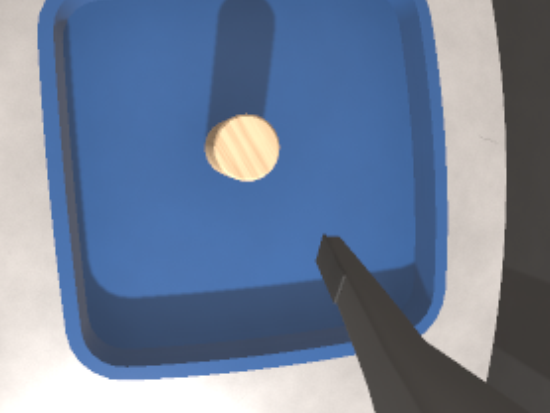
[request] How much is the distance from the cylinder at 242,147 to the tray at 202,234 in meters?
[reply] 0.063 m.
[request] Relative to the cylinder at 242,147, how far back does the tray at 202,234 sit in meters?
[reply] 0.044 m.
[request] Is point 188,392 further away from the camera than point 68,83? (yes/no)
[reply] Yes.
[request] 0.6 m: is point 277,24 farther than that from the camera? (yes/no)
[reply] No.
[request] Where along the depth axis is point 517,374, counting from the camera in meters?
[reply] 0.716 m.
